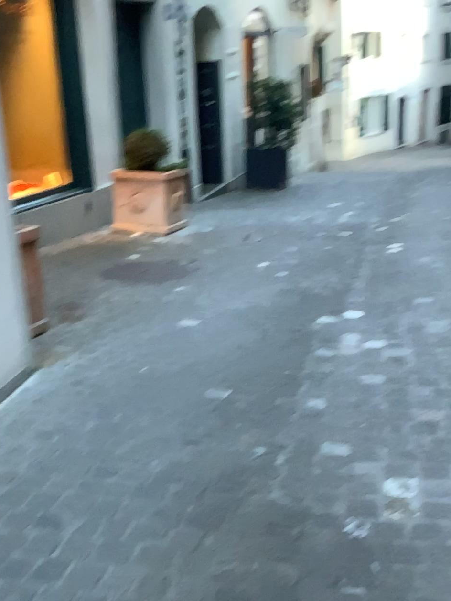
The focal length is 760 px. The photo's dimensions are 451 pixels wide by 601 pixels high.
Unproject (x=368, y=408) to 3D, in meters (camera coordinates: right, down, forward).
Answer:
(0.57, 0.43, 3.07)

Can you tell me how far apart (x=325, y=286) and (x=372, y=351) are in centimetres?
125

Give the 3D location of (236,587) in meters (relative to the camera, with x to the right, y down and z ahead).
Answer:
(0.03, 0.74, 1.94)

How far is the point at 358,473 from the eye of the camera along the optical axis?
2537 millimetres

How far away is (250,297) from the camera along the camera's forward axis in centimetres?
475

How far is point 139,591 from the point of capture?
75.0 inches

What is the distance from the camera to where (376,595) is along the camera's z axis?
74.9 inches

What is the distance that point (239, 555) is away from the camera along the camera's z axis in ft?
6.82

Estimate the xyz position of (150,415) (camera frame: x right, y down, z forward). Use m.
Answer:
(-0.30, 0.45, 2.99)

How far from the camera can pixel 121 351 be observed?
3771mm

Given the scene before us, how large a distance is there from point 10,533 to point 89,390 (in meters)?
1.14

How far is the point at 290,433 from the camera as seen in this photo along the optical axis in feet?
9.33

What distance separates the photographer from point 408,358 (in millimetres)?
3615

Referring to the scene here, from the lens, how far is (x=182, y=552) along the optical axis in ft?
6.83

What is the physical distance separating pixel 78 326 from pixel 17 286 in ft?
2.19
